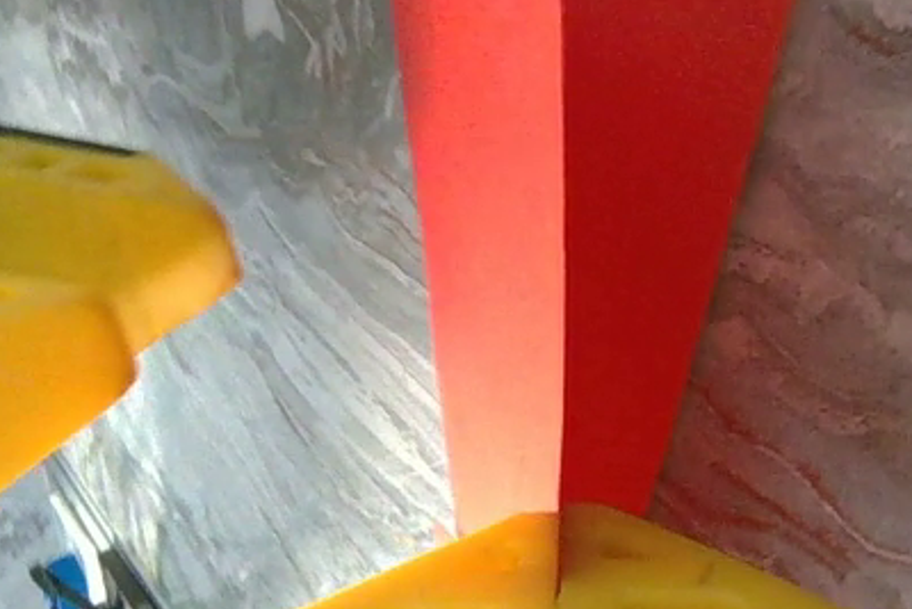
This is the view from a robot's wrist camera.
For a straight-on approach to the red paper at (582, 106), shift the end effector 4 millimetres right and 36 millimetres up.
The depth of the red paper at (582, 106) is 114 millimetres.
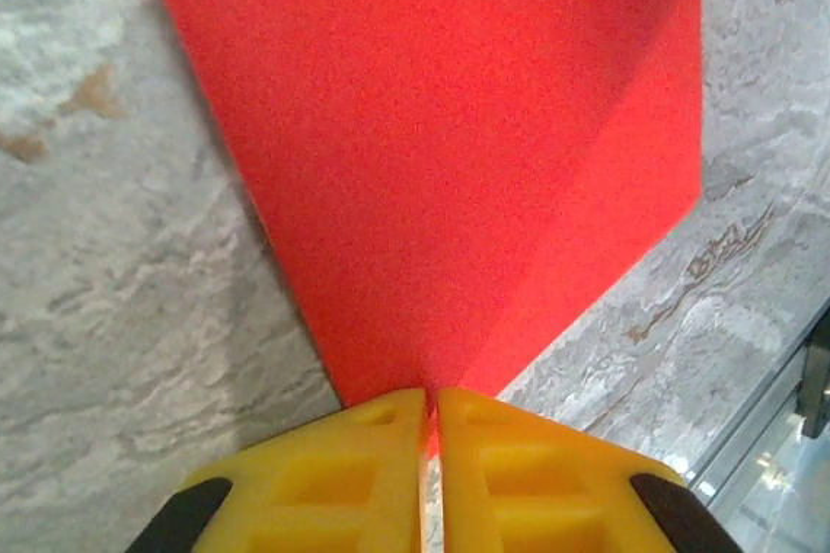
For a straight-on approach to the red paper sheet at (444, 47), shift the end effector 2 millimetres right and 58 millimetres up.
The depth of the red paper sheet at (444, 47) is 74 millimetres.
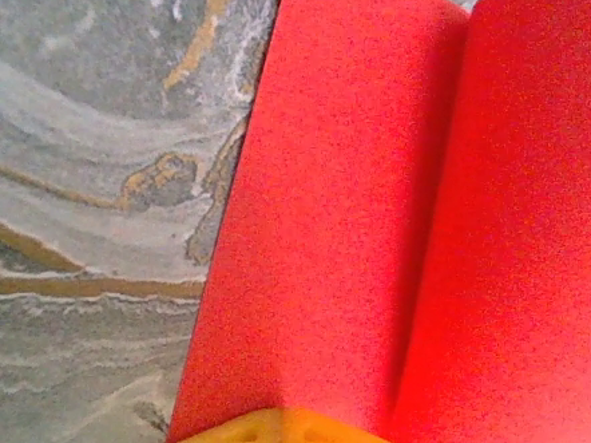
For a straight-on approach to the red paper at (308, 307), shift the end effector 5 millimetres right and 26 millimetres up.
The depth of the red paper at (308, 307) is 84 millimetres.
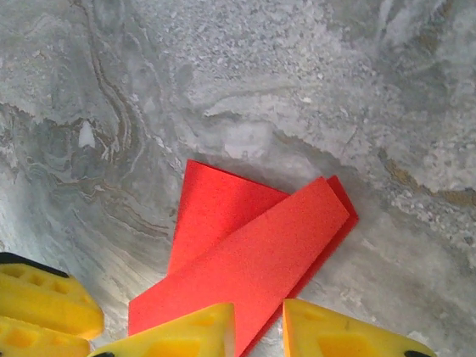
The depth of the red paper at (255, 267) is 126 millimetres.
